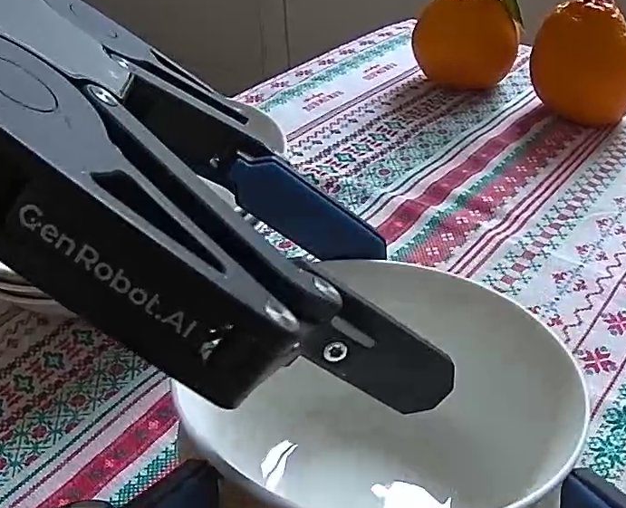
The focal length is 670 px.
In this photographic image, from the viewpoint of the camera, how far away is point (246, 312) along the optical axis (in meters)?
0.106

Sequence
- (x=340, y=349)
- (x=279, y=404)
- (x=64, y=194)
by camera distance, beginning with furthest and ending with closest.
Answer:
(x=279, y=404)
(x=340, y=349)
(x=64, y=194)

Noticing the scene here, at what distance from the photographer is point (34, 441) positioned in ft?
0.825

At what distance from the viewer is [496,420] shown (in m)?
0.170

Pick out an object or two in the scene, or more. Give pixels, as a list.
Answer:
- big bowl (415, 422)

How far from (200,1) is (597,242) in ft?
4.618

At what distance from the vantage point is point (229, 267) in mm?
112

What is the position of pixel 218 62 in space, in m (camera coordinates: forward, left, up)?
(1.605, 0.236, 0.469)

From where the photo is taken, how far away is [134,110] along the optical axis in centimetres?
17.6

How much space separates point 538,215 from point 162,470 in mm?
235

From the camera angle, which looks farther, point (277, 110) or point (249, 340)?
point (277, 110)

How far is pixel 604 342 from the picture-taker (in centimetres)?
27.1

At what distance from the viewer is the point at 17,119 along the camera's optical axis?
0.097 m

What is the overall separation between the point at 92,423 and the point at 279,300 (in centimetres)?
16.6

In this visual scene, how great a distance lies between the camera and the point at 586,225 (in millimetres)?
342

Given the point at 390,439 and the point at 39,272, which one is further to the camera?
the point at 390,439

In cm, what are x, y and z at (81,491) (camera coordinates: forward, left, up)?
(23.0, 8.8, -8.5)

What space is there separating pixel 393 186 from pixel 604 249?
0.124m
